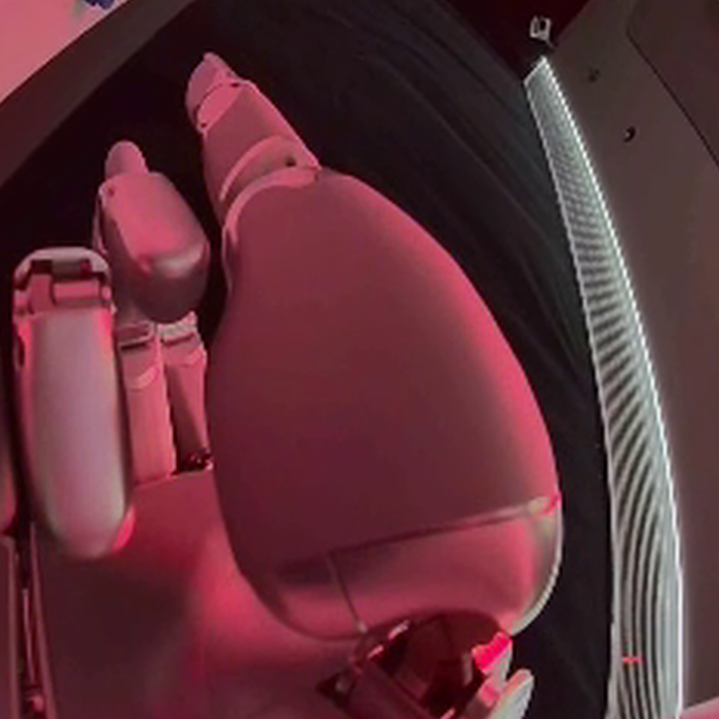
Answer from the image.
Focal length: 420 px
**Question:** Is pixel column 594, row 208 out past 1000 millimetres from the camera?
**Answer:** yes

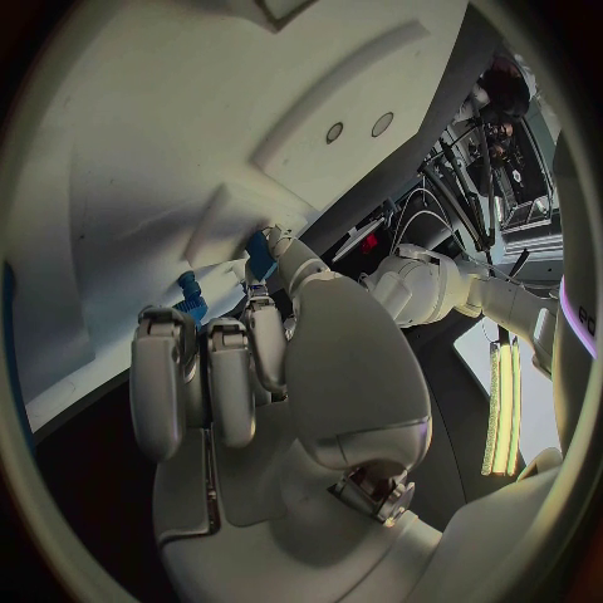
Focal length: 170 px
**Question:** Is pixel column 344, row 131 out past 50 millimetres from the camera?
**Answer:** yes

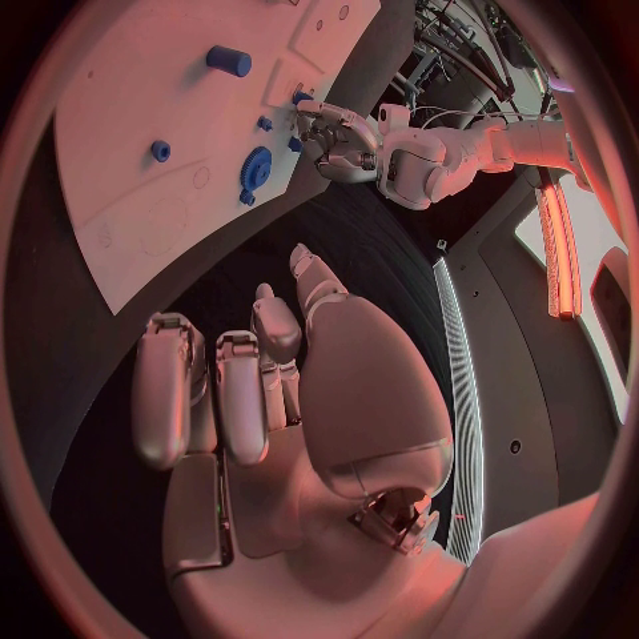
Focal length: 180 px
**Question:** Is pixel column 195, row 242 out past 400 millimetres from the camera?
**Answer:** no

